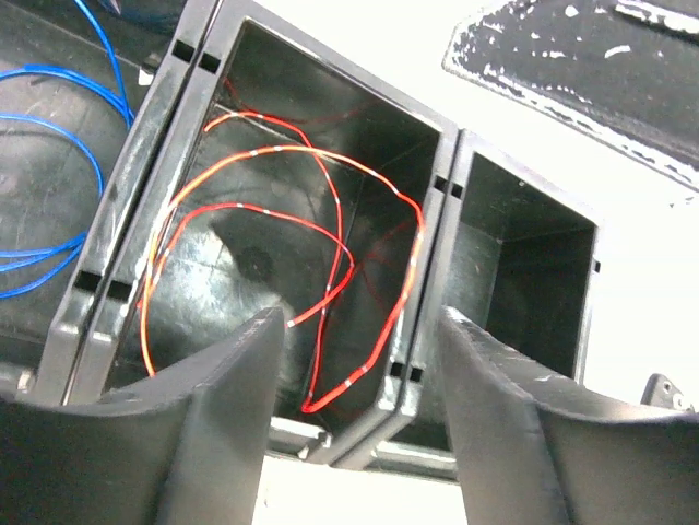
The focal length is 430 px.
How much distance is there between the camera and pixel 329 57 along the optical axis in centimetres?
18.4

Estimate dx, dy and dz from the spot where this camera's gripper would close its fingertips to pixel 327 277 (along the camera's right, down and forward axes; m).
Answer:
(-0.018, -0.011, 0.107)

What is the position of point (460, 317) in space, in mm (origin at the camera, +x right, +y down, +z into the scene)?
(32, 17, 131)

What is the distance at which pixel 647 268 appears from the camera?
0.412 meters

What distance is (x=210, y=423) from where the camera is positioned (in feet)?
0.258

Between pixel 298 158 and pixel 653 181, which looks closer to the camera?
pixel 298 158

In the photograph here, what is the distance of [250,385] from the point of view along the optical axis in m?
0.106

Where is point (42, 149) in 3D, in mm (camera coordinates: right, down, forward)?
(-147, -53, 198)

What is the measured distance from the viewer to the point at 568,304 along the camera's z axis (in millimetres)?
255

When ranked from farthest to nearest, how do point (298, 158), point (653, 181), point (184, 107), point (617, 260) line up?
1. point (653, 181)
2. point (617, 260)
3. point (298, 158)
4. point (184, 107)

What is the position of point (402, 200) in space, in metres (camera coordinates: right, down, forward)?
(0.024, -0.032, 0.220)

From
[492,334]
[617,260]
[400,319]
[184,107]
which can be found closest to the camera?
[184,107]

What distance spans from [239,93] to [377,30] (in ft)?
0.416

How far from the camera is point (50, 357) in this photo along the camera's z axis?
139mm

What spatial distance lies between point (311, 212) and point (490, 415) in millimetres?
189

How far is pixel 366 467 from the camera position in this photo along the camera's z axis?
0.740 feet

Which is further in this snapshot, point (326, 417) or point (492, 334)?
point (492, 334)

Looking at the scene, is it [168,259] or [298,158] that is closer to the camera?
[168,259]

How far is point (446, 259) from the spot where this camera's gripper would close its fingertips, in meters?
0.069

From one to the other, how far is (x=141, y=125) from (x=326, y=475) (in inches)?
8.20

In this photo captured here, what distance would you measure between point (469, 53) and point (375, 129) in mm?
126

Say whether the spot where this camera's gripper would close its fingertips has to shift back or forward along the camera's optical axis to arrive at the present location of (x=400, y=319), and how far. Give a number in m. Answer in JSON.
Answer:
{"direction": "forward", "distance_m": 0.039}

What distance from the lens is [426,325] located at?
7.55 inches

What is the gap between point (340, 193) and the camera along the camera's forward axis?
26.4cm

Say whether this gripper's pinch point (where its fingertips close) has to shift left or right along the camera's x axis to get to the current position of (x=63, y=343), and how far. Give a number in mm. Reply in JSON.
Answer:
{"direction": "left", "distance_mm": 94}

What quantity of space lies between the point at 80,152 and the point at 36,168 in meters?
0.020

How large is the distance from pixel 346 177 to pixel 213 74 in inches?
4.70
